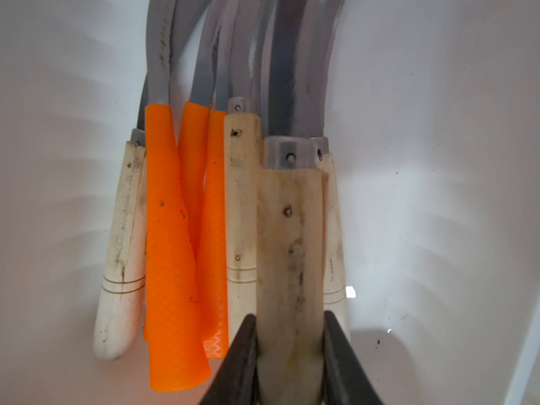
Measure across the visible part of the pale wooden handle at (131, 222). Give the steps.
Physical span ≈ 12.6 cm
Edge pixels: (112, 359), (142, 147)
Span in pixels = sqrt((142 - 112)^2 + (359 - 147)^2) = 214 px
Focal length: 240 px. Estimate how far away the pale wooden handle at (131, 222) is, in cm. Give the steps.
Depth = focal length * physical span / span in pixels = 240 * 12.6 / 214 = 14.1 cm
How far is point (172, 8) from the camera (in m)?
0.15
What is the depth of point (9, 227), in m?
0.12
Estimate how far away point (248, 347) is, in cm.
6.8
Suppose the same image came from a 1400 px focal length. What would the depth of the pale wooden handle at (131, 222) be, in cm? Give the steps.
Depth = focal length * physical span / span in pixels = 1400 * 12.6 / 214 = 82.4 cm
